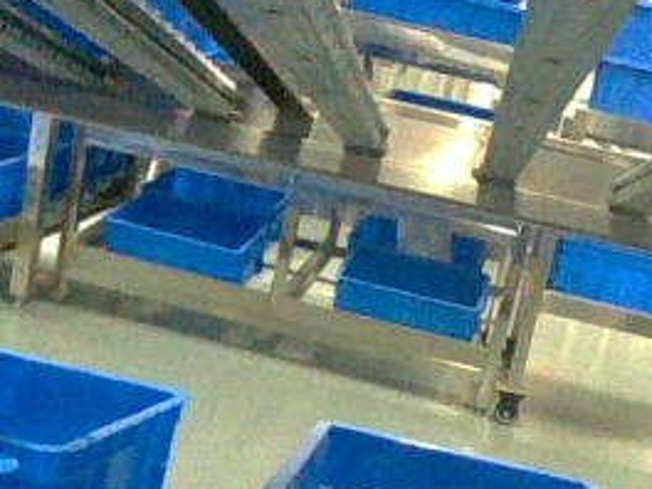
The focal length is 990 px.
Is the point at [225, 80] located more distant from the camera compared to the point at [38, 463]? Yes.
From where this photo was taken, how far away is the point at [322, 161]? Use cm. Number only. 112.4
Is it more than 44cm from the camera to the point at [522, 176]? Yes.
